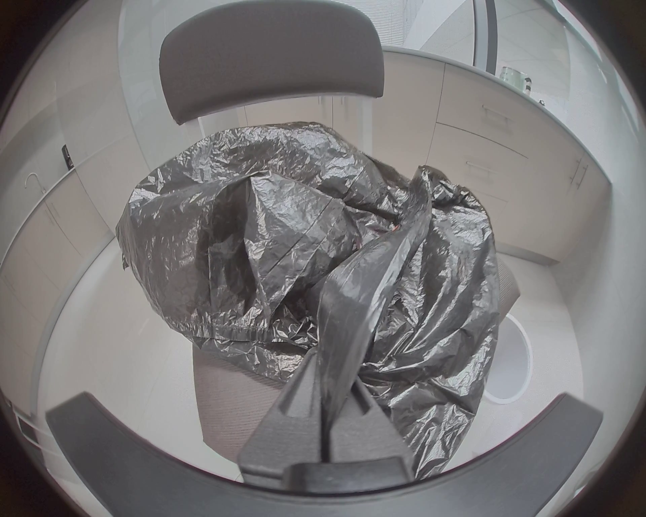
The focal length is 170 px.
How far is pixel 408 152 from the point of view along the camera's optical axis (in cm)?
56.3

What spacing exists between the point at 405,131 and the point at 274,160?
0.607 m

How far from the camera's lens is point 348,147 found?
7.78 inches

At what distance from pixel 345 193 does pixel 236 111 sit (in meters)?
0.779

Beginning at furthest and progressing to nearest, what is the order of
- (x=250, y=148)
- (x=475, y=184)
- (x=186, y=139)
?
(x=475, y=184) → (x=186, y=139) → (x=250, y=148)

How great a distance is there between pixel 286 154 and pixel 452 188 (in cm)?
22.6

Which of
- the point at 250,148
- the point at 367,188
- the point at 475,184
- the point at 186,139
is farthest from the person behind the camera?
the point at 475,184

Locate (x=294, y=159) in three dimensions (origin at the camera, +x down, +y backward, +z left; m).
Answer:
(-0.109, -0.172, 0.032)

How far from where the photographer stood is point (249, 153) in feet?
0.510

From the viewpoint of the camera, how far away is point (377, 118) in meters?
0.503

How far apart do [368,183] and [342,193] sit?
3.8 cm

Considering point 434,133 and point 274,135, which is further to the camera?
point 434,133

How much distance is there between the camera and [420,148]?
1.757 ft

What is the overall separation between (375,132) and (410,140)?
13.6 cm

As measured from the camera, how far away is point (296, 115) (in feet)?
1.800

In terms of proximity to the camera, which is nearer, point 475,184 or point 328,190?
point 328,190

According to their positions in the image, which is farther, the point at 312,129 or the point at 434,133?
the point at 434,133

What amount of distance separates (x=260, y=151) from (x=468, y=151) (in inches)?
29.56

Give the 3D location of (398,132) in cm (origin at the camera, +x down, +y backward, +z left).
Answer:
(-46.4, -51.8, -27.1)

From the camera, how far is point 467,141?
1.466 ft

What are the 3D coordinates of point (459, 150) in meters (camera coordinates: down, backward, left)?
(-0.410, -0.484, -0.513)

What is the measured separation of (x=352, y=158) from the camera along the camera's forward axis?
0.194 m

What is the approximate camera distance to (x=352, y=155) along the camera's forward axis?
0.196 m
